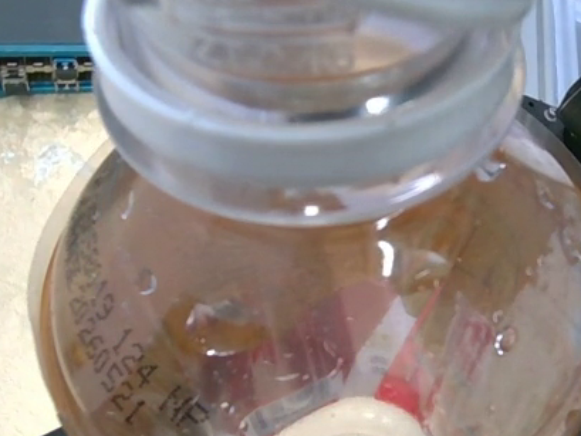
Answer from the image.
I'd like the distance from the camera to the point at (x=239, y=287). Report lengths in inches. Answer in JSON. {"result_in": 2.8}
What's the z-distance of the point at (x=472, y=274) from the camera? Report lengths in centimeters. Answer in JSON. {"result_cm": 7.4}
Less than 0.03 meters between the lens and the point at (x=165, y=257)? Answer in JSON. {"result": false}
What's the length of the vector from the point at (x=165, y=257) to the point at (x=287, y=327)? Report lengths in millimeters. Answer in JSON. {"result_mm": 16}
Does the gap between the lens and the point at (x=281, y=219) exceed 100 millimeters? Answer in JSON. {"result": false}
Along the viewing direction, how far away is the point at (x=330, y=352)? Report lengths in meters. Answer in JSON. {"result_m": 0.072}
